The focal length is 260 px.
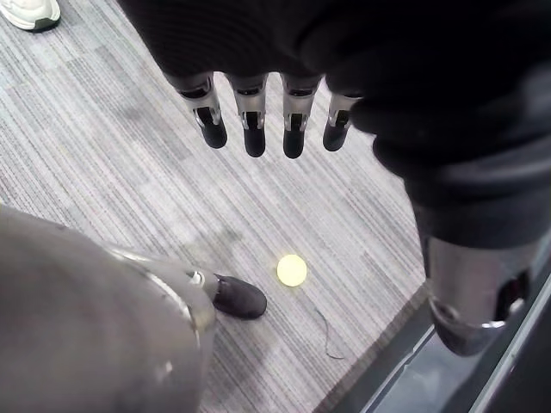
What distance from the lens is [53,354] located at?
111mm

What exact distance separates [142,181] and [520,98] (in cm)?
60.6

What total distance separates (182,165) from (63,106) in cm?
27.3

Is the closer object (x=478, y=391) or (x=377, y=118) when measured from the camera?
(x=377, y=118)

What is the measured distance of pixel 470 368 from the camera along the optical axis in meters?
0.456

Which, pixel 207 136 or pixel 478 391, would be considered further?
pixel 478 391

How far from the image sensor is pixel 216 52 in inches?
3.08

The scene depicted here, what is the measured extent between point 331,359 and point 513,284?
1.770 ft

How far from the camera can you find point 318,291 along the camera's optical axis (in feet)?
1.849

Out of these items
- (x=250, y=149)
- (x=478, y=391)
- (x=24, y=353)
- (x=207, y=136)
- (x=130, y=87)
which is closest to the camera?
(x=24, y=353)

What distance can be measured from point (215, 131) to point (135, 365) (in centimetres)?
13.9

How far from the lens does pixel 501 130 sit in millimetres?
50

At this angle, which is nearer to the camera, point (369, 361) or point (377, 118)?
point (377, 118)

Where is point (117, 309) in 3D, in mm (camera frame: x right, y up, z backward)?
(-93, -53, -146)

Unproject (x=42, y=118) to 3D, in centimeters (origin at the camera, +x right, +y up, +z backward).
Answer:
(-49.6, 19.6, -53.4)

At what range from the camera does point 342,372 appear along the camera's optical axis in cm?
52.8

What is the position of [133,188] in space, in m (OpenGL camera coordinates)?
(-0.309, 0.053, -0.540)

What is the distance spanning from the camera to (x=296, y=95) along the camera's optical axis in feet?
0.416

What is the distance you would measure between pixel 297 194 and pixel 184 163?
0.261 metres

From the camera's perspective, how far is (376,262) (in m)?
0.608

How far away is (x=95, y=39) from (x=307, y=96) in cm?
73.0

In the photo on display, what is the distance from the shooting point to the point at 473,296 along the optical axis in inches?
3.00

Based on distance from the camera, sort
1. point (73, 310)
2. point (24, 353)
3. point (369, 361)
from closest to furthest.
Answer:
1. point (24, 353)
2. point (73, 310)
3. point (369, 361)
